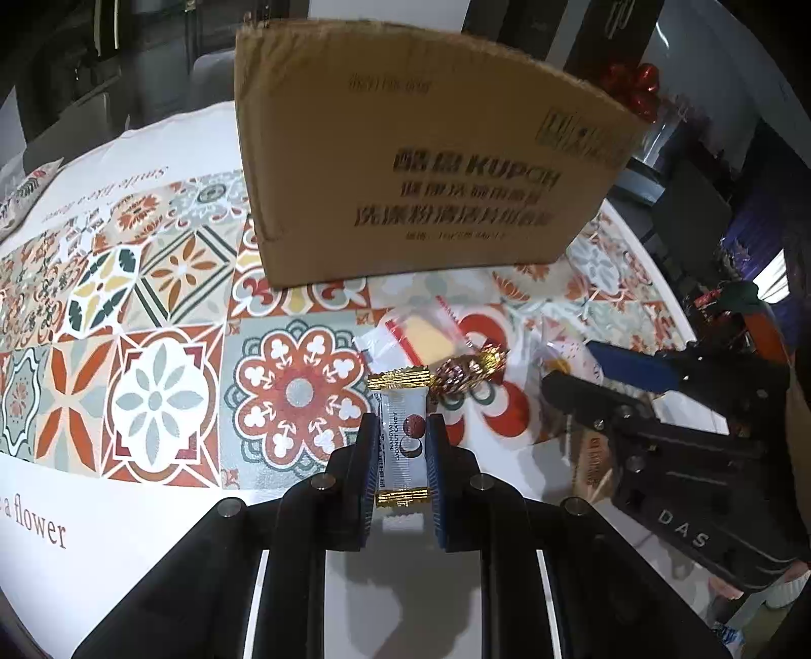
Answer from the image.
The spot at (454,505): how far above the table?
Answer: approximately 75 mm
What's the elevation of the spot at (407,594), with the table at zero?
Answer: approximately 0 mm
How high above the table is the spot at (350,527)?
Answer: approximately 75 mm
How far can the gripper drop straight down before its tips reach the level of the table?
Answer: approximately 25 mm
